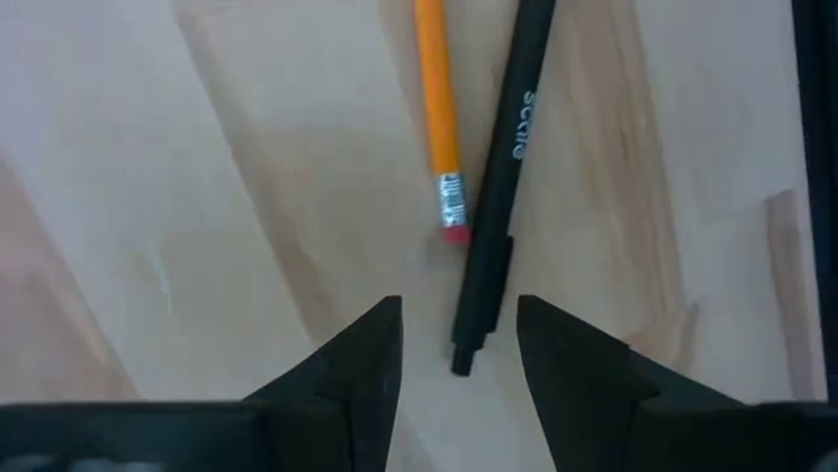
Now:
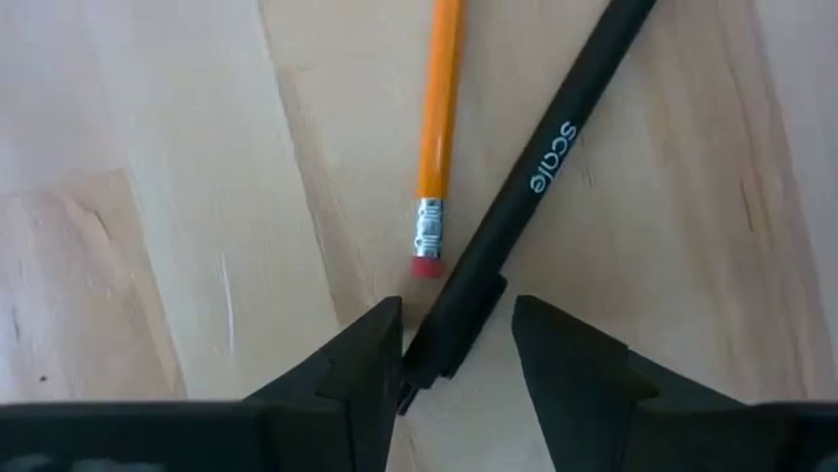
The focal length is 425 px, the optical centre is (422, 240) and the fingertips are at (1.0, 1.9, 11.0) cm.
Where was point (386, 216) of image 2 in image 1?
[325, 170]
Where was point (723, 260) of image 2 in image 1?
[607, 186]
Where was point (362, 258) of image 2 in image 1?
[302, 210]
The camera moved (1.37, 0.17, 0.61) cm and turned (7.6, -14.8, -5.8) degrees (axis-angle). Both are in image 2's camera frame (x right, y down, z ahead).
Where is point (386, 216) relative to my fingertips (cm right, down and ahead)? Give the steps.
Match in image 1: (325, 170)
Lens distortion: small
Without the rotation = (325, 170) rotated by (-7.6, 14.8, 5.8) degrees = (441, 225)
Shift in x = 441 - 386 = 55 px
Pixels from centre = 441 - 422 = 19 px
Depth = (focal length * move right - pixels from centre * move ahead) / shift = (425 * 1.37 - 19 * 0.61) / 55 = (582.25 - 11.59) / 55 = 570.66 / 55 = 10.4 cm
Right of the camera = (x - centre x) * depth / focal length = (386 - 422) * 10.4 / 425 = -0.9 cm
Down from the camera = (y - centre y) * depth / focal length = (216 - 240) * 10.4 / 425 = -0.6 cm
From the fingertips = (right, down, depth) - fingertips = (-0.9, -0.6, 10.4) - (1.0, 1.9, 11.0) = (-1.9, -2.5, -0.6) cm
Would closing now pinch that exact spot? no
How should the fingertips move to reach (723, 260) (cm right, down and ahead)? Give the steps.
Match in image 1: (607, 186)
Lens distortion: small
Without the rotation = (607, 186) rotated by (-7.6, 14.8, 5.8) degrees = (759, 267)
Shift in x = 759 - 723 = 36 px
Pixels from centre = 759 - 422 = 337 px
Depth = (focal length * move right - pixels from centre * move ahead) / shift = (425 * 1.37 - 337 * 0.61) / 36 = (582.25 - 205.57) / 36 = 376.68 / 36 = 10.5 cm
Right of the camera = (x - centre x) * depth / focal length = (723 - 422) * 10.5 / 425 = 7.4 cm
Down from the camera = (y - centre y) * depth / focal length = (260 - 240) * 10.5 / 425 = 0.5 cm
From the fingertips = (right, down, depth) - fingertips = (7.4, 0.5, 10.5) - (1.0, 1.9, 11.0) = (6.4, -1.4, -0.5) cm
Would closing now pinch that exact spot? no
